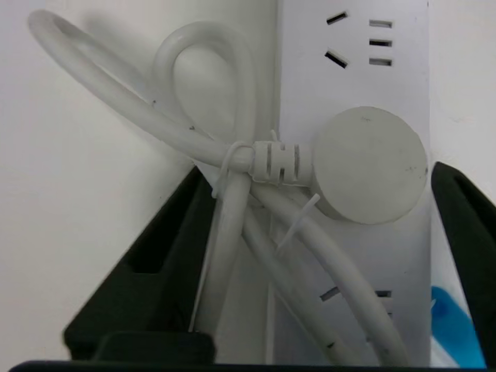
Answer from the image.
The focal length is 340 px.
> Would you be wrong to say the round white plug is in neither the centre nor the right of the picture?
Yes
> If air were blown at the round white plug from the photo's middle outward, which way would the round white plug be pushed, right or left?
Right
